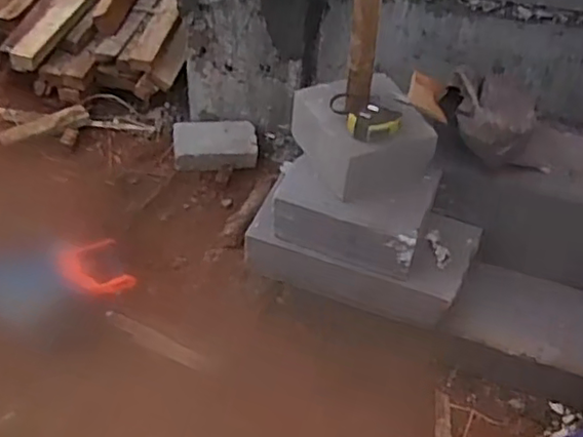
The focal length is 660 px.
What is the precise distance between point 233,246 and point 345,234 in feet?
1.319

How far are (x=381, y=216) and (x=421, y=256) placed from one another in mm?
111

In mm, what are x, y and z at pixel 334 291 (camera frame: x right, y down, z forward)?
(78, 134, 1198)

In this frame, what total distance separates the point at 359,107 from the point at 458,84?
0.578 feet

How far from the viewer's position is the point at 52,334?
1.217m

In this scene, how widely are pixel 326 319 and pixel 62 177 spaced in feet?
2.387

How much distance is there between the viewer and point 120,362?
1188mm

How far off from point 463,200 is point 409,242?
0.218 metres

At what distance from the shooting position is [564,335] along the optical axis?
46.93 inches

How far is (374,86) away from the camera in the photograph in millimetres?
1159

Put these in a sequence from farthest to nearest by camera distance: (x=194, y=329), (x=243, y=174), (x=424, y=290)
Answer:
(x=243, y=174), (x=194, y=329), (x=424, y=290)

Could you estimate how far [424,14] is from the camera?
145.5cm

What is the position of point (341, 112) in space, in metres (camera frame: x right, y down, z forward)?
(0.084, -0.178, 1.103)

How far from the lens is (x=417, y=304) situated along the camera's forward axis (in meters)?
1.137

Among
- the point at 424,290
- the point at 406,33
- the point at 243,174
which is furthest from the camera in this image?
the point at 243,174

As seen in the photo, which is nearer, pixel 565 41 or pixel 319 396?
pixel 319 396

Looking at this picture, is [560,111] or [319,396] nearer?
[319,396]

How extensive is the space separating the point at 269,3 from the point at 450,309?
2.566 feet

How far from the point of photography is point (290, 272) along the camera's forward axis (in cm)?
119.9

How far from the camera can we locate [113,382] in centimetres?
115.3

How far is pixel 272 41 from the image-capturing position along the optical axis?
4.987ft

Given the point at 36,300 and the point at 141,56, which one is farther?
the point at 141,56

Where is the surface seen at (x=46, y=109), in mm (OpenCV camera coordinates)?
(-669, -299, 1787)
